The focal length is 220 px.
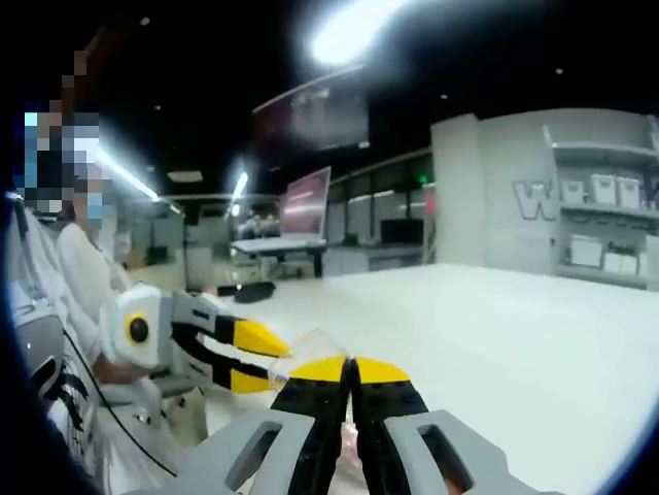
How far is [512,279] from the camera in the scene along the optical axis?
67.9 centimetres

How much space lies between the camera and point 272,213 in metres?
4.432

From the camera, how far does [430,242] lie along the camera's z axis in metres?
2.971

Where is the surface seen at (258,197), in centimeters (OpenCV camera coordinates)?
(-180.8, -126.3, 435.0)

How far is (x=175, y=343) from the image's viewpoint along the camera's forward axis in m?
0.149

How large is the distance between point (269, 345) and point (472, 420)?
7.22 inches

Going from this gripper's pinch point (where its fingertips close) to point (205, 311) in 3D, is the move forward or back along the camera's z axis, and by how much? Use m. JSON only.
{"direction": "forward", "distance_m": 0.023}

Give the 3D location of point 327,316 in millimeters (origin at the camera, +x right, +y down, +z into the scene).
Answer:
(-29, 116, 411)

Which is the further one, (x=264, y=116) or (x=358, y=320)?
(x=264, y=116)

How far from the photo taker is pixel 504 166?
2.140 metres

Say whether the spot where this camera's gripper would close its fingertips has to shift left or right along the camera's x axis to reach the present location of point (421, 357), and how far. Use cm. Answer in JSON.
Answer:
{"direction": "right", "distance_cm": 9.2}

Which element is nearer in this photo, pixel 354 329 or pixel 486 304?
pixel 354 329

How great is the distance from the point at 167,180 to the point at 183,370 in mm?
5370

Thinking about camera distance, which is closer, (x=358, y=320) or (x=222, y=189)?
(x=358, y=320)

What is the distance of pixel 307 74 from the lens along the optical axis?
1940mm

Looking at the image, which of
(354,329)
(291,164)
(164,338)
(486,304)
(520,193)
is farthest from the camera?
(520,193)

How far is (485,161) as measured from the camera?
234.2 centimetres

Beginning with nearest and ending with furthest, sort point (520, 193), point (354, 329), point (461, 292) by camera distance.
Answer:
point (354, 329), point (461, 292), point (520, 193)

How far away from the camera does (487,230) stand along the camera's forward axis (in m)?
2.412

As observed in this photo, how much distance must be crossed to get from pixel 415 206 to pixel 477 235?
4.448 feet

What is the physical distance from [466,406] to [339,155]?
71.9 cm

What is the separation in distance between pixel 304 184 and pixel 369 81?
46.6cm

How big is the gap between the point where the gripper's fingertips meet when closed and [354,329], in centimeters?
23.1

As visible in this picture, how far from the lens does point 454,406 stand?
148mm

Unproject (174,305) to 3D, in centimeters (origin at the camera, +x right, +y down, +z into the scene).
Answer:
(-15.3, 4.5, 15.1)

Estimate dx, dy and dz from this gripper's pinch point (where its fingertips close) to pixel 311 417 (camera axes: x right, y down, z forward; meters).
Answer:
(-0.022, -0.001, -0.069)

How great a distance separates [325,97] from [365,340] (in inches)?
30.46
